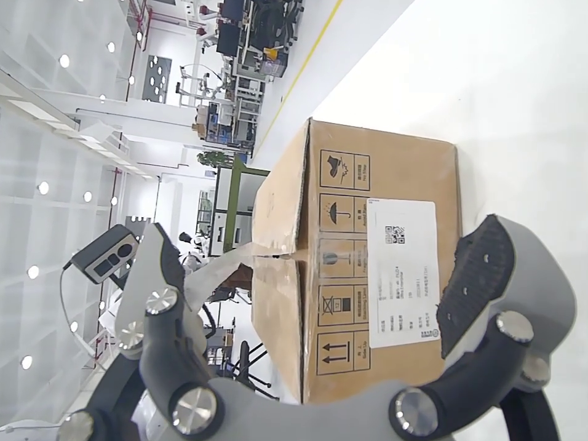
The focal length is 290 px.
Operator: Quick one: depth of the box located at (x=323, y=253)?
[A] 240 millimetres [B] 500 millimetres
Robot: [A] 240 millimetres
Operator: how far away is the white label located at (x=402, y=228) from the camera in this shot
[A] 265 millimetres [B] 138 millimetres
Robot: [A] 265 millimetres
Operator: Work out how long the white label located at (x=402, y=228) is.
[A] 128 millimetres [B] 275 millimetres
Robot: [A] 128 millimetres
